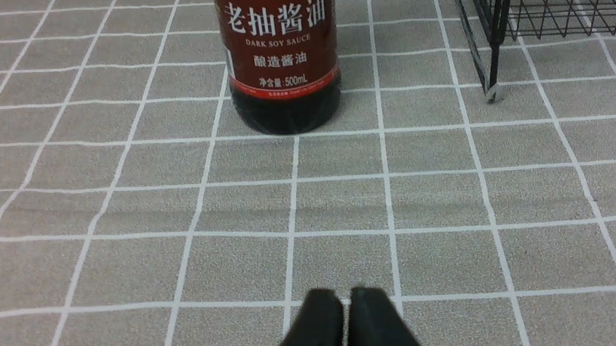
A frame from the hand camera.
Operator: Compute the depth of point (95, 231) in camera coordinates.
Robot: 32.5cm
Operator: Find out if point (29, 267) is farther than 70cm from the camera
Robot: no
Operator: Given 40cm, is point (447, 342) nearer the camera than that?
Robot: yes
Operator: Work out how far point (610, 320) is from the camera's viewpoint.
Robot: 26.4cm
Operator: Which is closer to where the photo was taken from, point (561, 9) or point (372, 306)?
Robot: point (372, 306)
